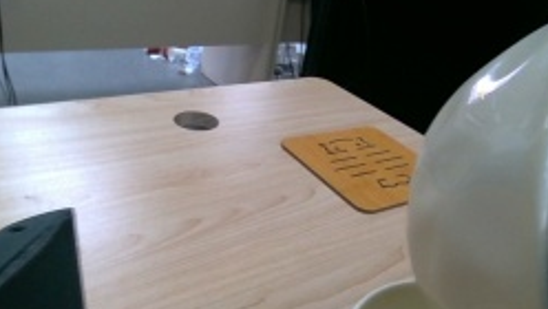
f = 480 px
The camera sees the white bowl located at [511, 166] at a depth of 0.3 feet.
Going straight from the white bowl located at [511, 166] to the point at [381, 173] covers 1.3 feet.
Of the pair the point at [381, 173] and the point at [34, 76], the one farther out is the point at [34, 76].
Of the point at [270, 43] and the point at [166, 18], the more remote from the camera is the point at [270, 43].
